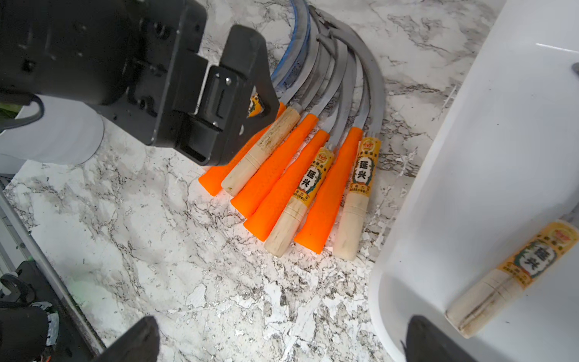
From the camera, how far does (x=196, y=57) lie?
0.122 meters

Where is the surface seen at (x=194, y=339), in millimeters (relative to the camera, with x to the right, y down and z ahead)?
(-111, 171, 289)

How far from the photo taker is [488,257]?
0.256 metres

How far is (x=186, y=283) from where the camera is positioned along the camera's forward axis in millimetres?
308

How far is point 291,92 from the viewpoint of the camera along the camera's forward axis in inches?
13.78

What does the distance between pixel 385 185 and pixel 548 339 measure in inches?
7.05

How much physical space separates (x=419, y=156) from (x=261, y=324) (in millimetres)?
246

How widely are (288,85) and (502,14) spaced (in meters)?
0.223

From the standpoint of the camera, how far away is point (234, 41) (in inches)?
4.94

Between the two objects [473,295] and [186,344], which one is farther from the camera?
[186,344]

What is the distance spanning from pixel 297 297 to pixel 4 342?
318 millimetres

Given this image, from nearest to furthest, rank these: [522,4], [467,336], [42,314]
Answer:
[467,336] → [522,4] → [42,314]

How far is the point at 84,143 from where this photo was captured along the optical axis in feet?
1.213

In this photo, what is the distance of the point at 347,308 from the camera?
0.881 feet

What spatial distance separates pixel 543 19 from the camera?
0.277 m

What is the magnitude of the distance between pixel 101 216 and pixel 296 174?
0.961 feet

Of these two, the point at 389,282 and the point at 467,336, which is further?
the point at 389,282

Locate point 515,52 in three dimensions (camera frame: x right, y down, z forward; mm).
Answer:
(251, -133, 304)

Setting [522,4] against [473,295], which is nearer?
[473,295]

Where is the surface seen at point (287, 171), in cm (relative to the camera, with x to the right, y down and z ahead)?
(-0.3, -1.1, 31.1)

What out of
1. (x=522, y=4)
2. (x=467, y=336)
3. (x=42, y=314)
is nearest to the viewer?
(x=467, y=336)

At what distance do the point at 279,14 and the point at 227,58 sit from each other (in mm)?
317

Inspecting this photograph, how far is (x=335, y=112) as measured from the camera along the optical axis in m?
0.328
